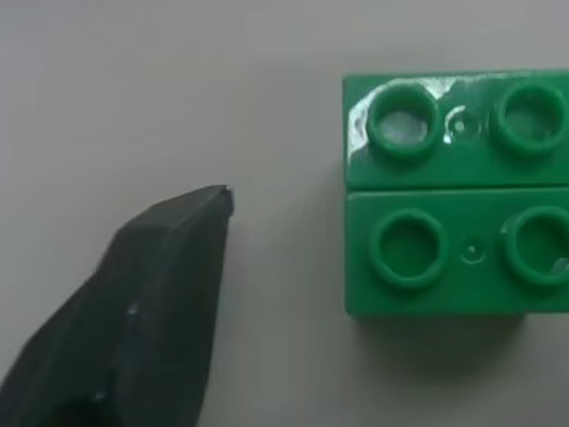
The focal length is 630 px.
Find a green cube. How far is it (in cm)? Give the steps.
Location: (469, 219)
Endpoints: (468, 74), (475, 314)
Size in pixels = sqrt((475 - 468)^2 + (314 - 74)^2) = 240 px
Actual size: about 3.4 cm
Distance = focal length * actual size / size in pixels = 630 * 3.4 / 240 = 8.9 cm
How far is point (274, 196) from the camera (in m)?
0.104
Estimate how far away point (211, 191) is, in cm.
9.5
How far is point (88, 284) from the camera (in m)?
0.067
